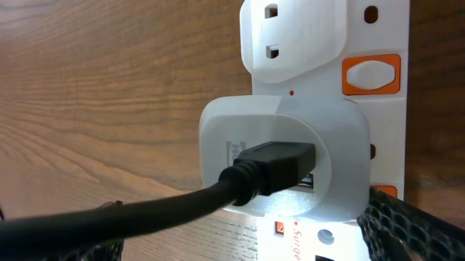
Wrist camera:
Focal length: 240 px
Query: What's the fingertip-to-target distance if the target is the white adapter located at 245,122?
Result: 3.9 cm
